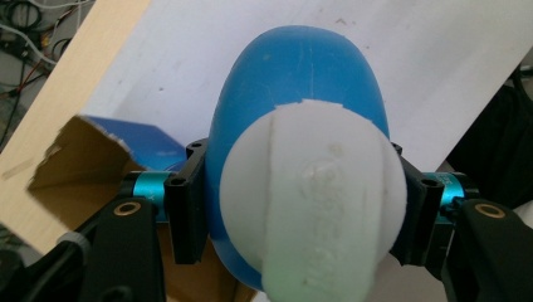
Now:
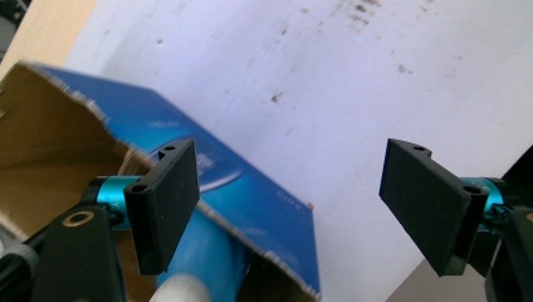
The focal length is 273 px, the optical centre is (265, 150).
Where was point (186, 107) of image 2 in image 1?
[181, 139]
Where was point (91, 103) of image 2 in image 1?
[121, 141]
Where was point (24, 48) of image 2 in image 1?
[51, 94]
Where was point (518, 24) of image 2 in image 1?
[420, 79]
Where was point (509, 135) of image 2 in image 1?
[422, 157]
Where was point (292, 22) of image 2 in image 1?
hidden
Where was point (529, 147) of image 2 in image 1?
[437, 166]
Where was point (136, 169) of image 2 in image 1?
hidden
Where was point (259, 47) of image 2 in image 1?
hidden
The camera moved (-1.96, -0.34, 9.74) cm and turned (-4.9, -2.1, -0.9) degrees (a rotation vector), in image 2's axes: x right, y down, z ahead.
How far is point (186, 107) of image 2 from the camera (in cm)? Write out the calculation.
In image 1: (181, 139)
Lens distortion: small
Without the rotation = (181, 139) rotated by (4.9, 2.1, 0.9) degrees = (192, 114)
Shift in y = 114 − 107 = 7 px, too small to triangulate
Depth ≈ 33.1 cm
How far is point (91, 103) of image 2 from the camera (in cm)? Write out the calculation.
In image 1: (121, 141)
Lens distortion: small
Without the rotation = (121, 141) rotated by (4.9, 2.1, 0.9) degrees = (133, 116)
Shift in x = 133 − 91 = 42 px
Pixels from centre = 133 − 265 = -132 px
Depth = (focal length × move right − pixels from centre × move ahead) ÷ shift = (273 × (-1.96) − (-132) × 9.74) ÷ 42 = (-535.08 − (-1285.68)) ÷ 42 = 750.6 ÷ 42 = 17.9 cm
